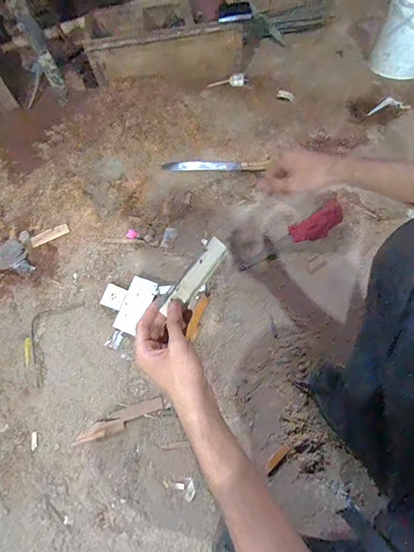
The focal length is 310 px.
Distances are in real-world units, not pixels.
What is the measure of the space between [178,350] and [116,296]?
1.306ft

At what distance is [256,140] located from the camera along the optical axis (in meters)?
0.871

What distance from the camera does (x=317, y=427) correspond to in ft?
1.982

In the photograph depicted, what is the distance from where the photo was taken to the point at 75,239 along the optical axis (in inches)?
30.74

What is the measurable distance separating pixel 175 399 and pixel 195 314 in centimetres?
35.6

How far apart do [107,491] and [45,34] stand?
106.3 centimetres

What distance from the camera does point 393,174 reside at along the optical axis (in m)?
0.394

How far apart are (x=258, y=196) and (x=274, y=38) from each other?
0.625 metres

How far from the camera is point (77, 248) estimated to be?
77.3 centimetres

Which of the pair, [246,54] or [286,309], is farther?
[246,54]

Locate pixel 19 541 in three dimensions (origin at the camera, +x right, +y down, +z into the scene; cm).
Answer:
(-33.2, 47.1, 55.8)

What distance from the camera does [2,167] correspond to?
88.2 cm

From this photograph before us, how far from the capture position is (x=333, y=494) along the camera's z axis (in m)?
0.560

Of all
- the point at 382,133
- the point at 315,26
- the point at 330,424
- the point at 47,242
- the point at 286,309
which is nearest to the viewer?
the point at 330,424

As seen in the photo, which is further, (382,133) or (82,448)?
(382,133)

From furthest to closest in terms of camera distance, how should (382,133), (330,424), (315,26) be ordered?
(315,26)
(382,133)
(330,424)

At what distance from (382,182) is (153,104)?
712 millimetres

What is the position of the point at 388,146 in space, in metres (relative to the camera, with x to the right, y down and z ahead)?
(0.504, -0.360, 0.871)

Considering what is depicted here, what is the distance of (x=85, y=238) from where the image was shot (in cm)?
78.3

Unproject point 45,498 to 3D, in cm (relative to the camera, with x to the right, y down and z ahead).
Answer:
(-29.8, 41.1, 58.0)

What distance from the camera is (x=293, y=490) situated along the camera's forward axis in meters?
0.563

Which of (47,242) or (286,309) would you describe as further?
(47,242)

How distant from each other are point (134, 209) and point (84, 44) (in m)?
0.474
